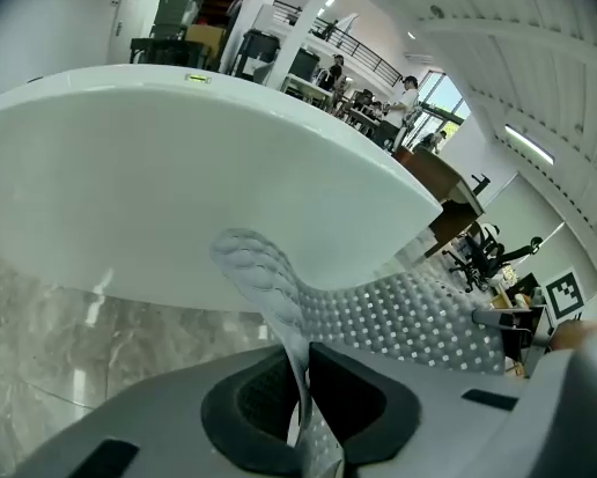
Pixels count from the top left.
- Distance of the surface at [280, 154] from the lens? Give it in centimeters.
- Maybe 19.6 centimeters.
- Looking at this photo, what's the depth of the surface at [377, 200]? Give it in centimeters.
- I'd estimate 26.7 centimeters.
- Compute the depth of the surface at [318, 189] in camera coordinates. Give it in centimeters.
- Approximately 24.0 centimeters.
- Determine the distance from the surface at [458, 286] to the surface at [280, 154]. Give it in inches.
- About 99.9 inches apart.
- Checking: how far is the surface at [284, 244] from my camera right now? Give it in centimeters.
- The depth is 32.1 centimeters.
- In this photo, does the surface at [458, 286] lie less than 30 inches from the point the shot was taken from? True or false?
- False.
